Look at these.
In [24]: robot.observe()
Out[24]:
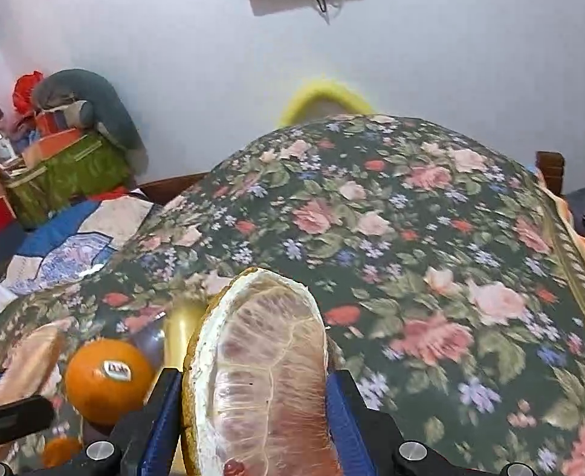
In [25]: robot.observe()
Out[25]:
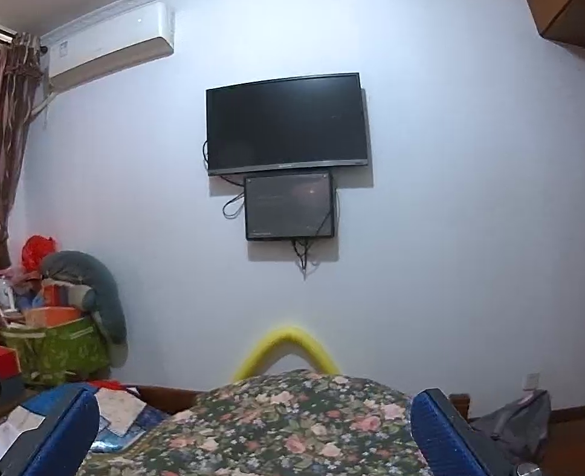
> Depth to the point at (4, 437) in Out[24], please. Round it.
Approx. 11 centimetres.
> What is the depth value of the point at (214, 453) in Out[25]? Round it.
Approx. 61 centimetres.
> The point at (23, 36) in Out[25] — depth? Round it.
Approx. 172 centimetres.
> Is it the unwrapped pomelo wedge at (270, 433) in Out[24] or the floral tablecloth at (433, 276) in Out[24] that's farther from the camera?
The floral tablecloth.
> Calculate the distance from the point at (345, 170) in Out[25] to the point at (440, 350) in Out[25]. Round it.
Approx. 93 centimetres.
